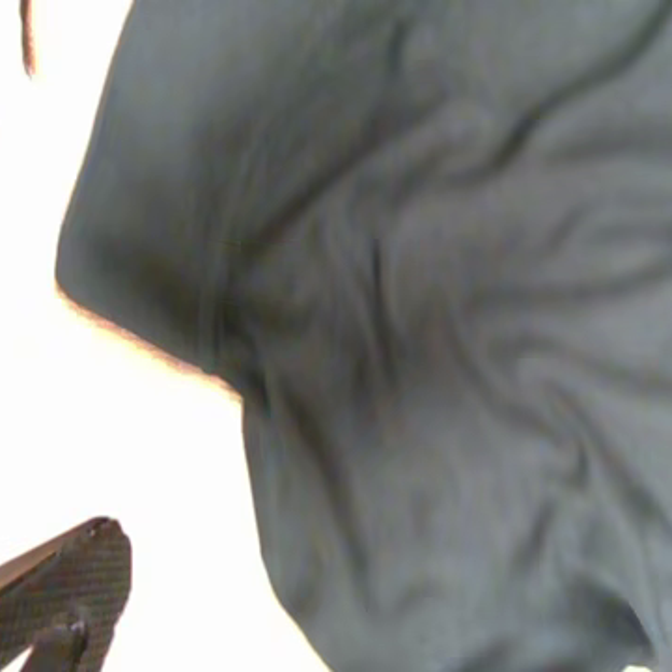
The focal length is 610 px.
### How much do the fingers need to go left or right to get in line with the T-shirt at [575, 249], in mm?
The left-right offset of the T-shirt at [575, 249] with respect to the end effector is 64 mm right.

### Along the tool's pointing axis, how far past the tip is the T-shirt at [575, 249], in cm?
The axial distance from the jaws to the T-shirt at [575, 249] is 17 cm.

